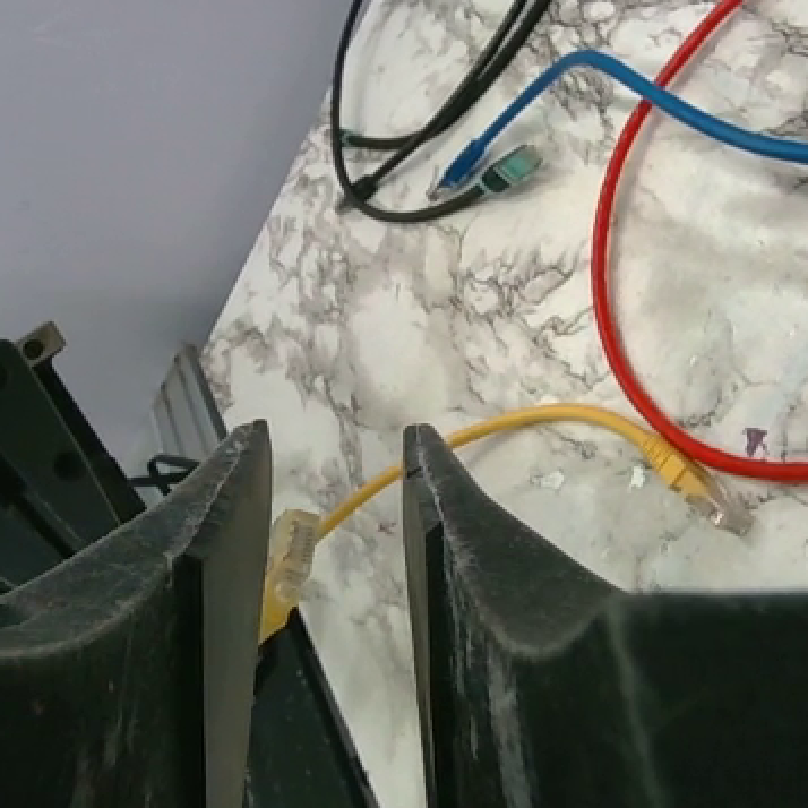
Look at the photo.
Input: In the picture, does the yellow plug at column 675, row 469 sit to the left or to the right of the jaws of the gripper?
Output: Right.
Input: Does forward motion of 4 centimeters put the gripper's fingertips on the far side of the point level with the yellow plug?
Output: No.
